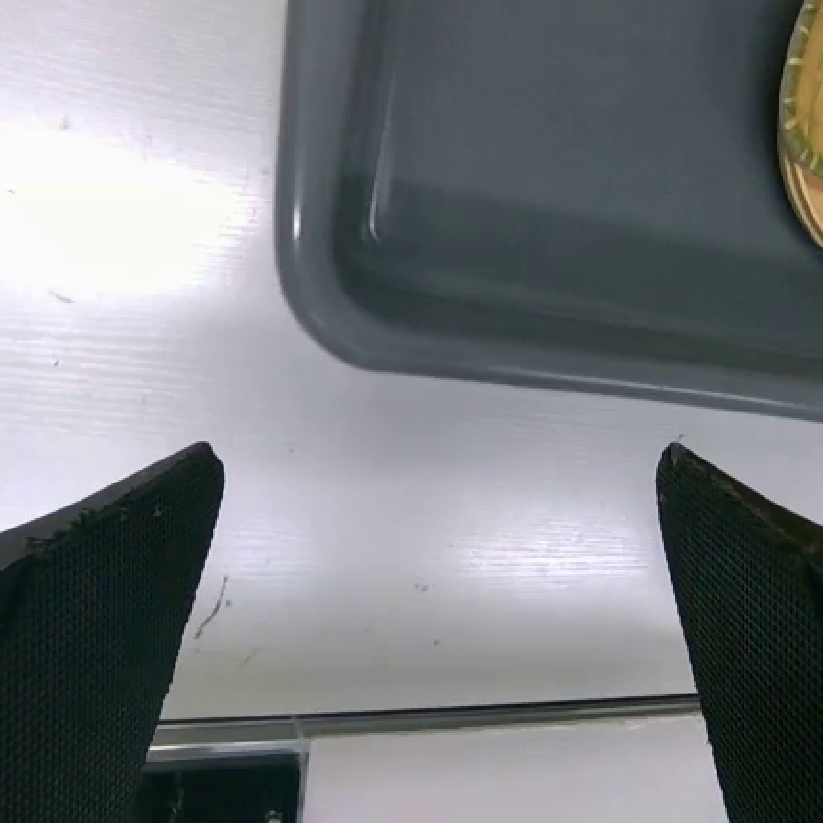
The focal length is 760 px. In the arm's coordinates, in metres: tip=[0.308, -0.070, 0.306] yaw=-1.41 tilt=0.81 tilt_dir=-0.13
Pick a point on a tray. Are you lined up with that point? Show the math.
Tray: pixel (530, 190)
Spot straight below the gripper: (337, 368)
Offset right in the image ≈ 0.132 m
Offset up in the image ≈ 0.089 m
Image right, in the arm's axes = (cos(yaw), sin(yaw)) = (cos(-1.41), sin(-1.41)) = (0.160, -0.987)
Image up, in the arm's axes = (-sin(yaw), cos(yaw)) = (0.987, 0.160)
Move = offset right * image right + offset up * image up = 0.132 * (0.160, -0.987) + 0.089 * (0.987, 0.160) = (0.109, -0.116) m
Goal = tip + move = (0.308, -0.070) + (0.109, -0.116) = (0.417, -0.186) m
Length of the move = sqrt(0.109^2 + (-0.116)^2) = 0.159 m
Lined up (within 0.02 m)? 0.159 >= 0.02, so no
